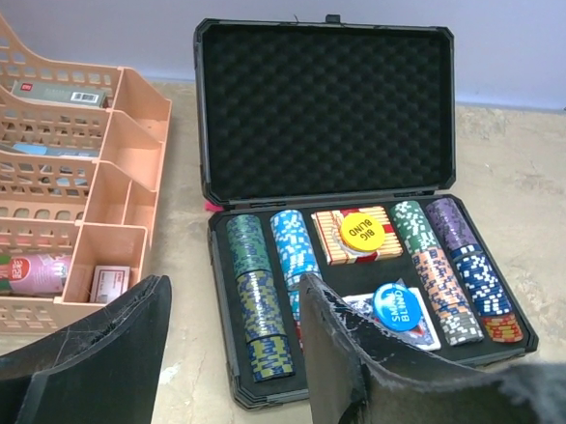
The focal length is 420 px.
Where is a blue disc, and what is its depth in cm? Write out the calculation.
Location: (395, 303)
Edge pixels: (378, 289), (415, 326)
Size in pixels = √((415 − 378)² + (326 − 289)²) = 52 px
True size ≈ 4.9 cm
Depth = focal length × true size / size in pixels = 420 × 4.9 / 52 = 39.6 cm
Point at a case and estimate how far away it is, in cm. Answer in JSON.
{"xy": [326, 94], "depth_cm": 51.5}
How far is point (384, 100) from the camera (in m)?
0.535
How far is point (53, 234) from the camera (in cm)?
41.2
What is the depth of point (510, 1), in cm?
62.3
